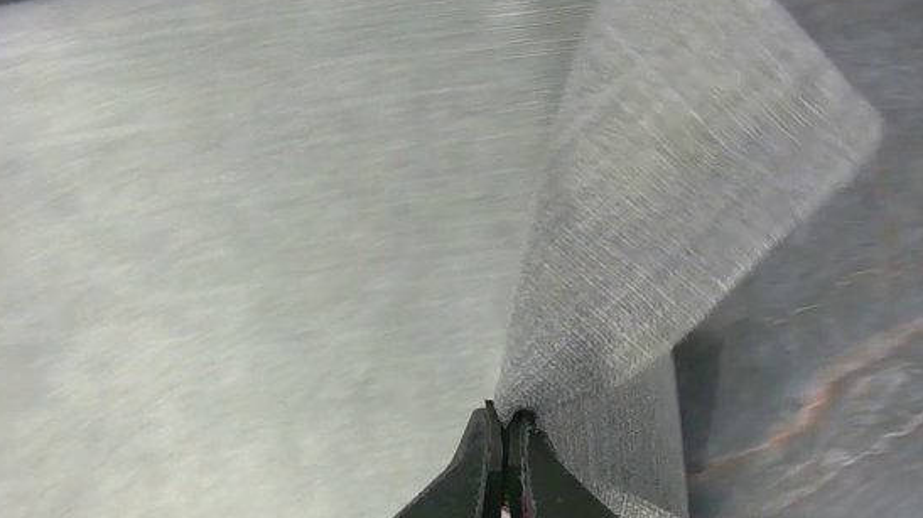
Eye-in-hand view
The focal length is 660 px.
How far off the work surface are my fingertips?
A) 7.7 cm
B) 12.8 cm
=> A
